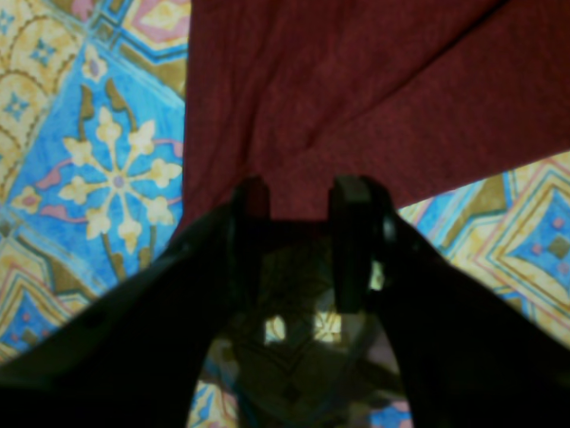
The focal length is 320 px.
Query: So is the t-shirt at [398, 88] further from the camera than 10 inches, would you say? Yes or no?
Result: no
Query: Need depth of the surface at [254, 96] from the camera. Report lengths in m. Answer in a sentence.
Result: From the viewpoint of this photo, the surface at [254, 96] is 0.138 metres away.
